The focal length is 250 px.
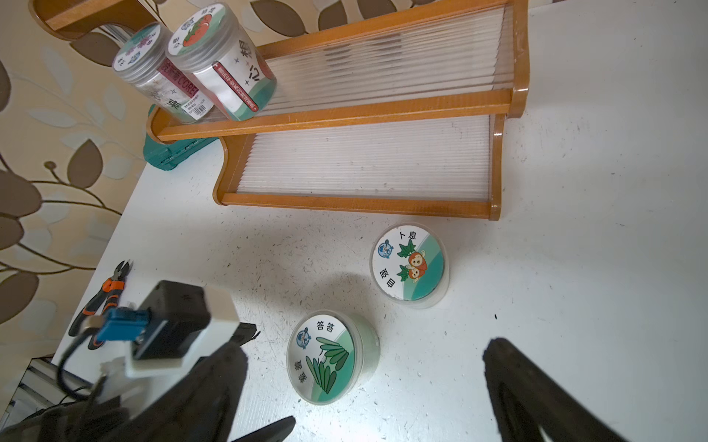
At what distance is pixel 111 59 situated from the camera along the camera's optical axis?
627mm

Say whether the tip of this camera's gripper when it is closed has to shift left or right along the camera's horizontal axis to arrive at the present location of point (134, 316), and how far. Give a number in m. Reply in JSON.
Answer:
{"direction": "left", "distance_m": 0.126}

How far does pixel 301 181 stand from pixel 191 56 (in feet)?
0.787

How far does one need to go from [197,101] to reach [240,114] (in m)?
0.093

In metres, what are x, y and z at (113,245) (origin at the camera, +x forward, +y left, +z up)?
(0.589, 0.590, -0.065)

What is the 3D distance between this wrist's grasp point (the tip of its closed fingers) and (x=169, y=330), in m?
0.116

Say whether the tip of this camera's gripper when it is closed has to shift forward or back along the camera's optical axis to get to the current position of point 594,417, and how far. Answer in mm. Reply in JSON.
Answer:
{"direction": "back", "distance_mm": 37}

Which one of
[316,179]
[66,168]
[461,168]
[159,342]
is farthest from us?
[66,168]

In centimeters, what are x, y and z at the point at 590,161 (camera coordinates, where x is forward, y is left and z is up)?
(31.7, -29.7, 6.5)

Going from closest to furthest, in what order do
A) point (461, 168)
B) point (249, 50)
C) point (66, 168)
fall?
point (249, 50) < point (461, 168) < point (66, 168)

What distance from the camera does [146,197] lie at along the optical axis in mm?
611

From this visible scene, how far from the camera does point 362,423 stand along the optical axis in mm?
299

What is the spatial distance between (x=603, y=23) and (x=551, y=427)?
0.558 meters

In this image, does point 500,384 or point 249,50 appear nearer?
point 500,384

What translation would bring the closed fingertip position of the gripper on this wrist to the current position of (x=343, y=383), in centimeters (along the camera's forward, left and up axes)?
(14.5, 1.6, -10.1)

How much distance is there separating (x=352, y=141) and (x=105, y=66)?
2.237 ft

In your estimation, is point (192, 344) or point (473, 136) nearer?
point (192, 344)

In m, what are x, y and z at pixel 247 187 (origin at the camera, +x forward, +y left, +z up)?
(0.507, 0.230, 0.055)

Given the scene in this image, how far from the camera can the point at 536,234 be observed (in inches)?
12.13

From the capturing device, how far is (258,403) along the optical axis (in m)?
0.349

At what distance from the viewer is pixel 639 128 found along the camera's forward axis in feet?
1.024

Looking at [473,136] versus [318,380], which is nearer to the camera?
[318,380]

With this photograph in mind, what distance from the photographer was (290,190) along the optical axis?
46.5 centimetres

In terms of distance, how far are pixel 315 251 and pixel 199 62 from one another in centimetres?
26.7

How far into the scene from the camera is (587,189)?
0.307 metres

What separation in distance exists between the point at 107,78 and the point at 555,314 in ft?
3.331

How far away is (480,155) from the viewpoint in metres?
0.366
